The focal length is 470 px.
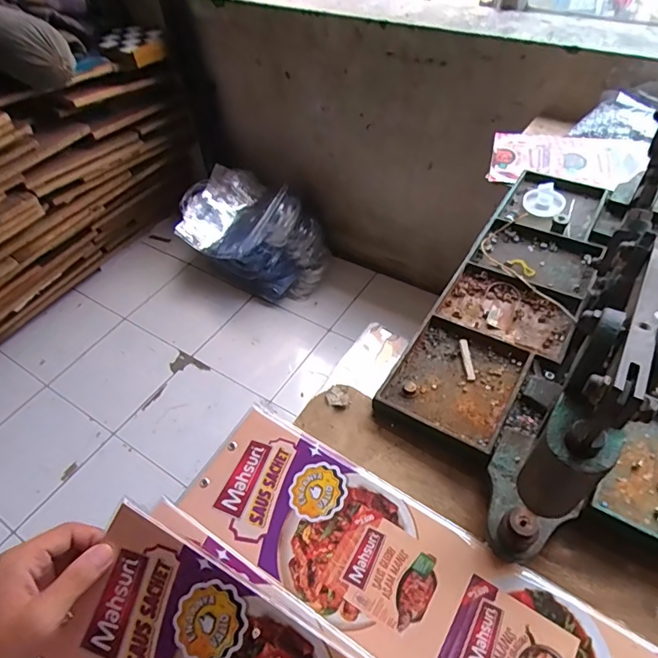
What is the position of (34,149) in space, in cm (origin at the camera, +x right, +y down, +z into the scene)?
(-96.5, -58.9, 153.2)

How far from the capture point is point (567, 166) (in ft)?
2.717

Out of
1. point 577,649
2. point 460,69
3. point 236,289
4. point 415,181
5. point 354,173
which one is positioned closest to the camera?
point 577,649

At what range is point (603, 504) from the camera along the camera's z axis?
16.99 inches

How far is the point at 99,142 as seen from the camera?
1689mm

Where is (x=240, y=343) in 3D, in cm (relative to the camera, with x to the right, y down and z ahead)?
(-30.9, 5.2, 164.2)

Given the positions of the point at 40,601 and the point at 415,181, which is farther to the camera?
the point at 415,181

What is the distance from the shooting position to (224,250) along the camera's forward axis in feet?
5.497

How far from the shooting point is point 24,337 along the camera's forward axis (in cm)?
181.3

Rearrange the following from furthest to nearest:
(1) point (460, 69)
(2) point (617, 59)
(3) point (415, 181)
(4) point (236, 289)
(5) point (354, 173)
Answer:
(4) point (236, 289) > (5) point (354, 173) > (3) point (415, 181) > (1) point (460, 69) > (2) point (617, 59)

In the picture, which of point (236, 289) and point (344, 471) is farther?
point (236, 289)

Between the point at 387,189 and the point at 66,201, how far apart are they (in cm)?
112.0

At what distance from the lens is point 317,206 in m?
1.815

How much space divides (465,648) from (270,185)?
5.589 feet

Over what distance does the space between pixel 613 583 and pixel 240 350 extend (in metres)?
1.353

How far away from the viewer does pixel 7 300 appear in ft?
5.334

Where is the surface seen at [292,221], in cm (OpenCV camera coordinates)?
(-12.5, -36.2, 158.0)

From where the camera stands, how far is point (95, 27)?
1.605 m

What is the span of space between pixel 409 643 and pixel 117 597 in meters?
0.237

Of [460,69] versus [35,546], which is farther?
[460,69]

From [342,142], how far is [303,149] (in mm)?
163

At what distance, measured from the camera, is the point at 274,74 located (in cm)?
148.8

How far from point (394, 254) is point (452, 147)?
53.0 centimetres
